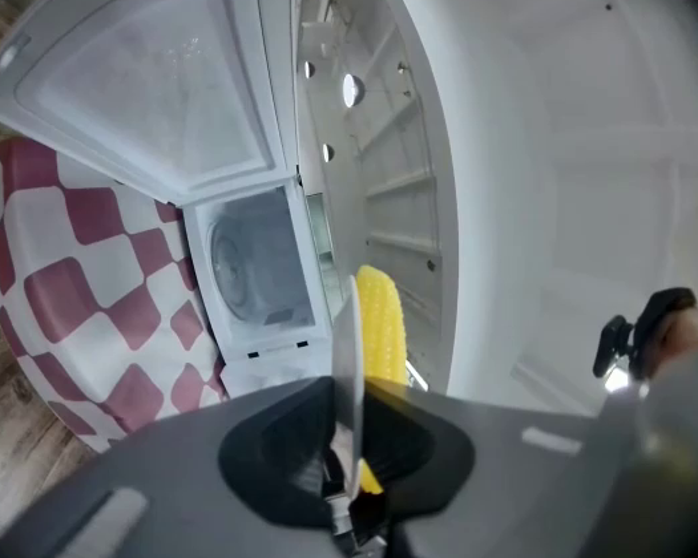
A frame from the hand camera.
Question: Camera-to-point (356, 181) range, in metres? Return JSON.
Answer: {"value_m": 5.1}

Question: Distance of point (305, 92) from the lens, in metres? Return JSON.
Answer: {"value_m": 4.1}

Question: If you measured from the camera, how much farther would point (206, 185) be than point (402, 412), in metres? Return JSON.
Answer: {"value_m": 0.2}

Question: Report the depth value at point (469, 368). I need it in metres. Return JSON.
Answer: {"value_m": 2.1}

Question: Let me check the distance from point (217, 146) to point (356, 181). I need it in metres. Return JSON.
Answer: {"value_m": 5.5}

Question: Find the distance between point (447, 342) and the camera. I need it in metres. Return JSON.
Answer: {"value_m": 1.9}

Question: Find the distance between point (217, 146) and the camera. I need it in metres. Return JSON.
Answer: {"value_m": 0.2}

